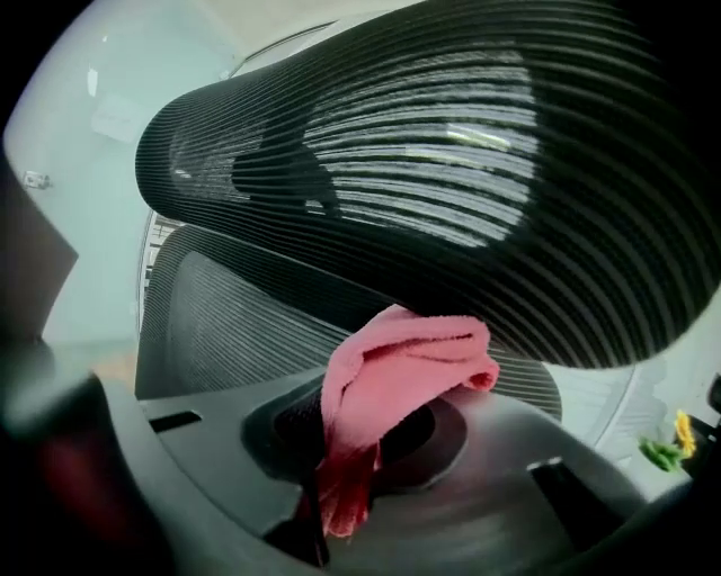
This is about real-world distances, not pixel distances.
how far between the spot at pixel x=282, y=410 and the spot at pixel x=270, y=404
0.5cm
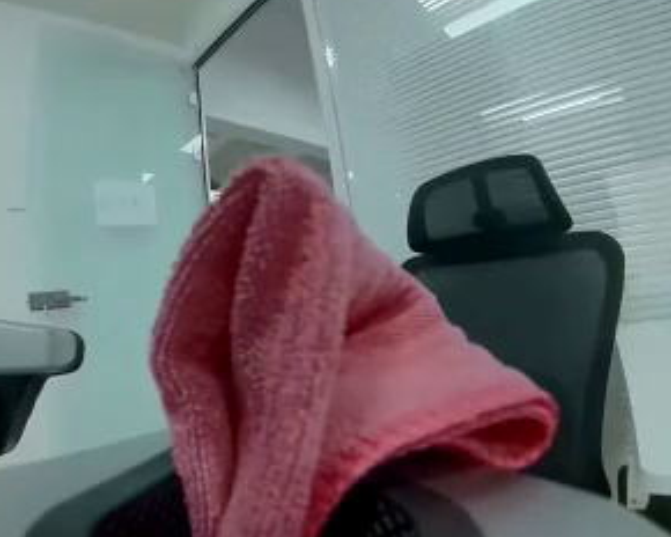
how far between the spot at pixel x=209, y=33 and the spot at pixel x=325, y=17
82.8cm
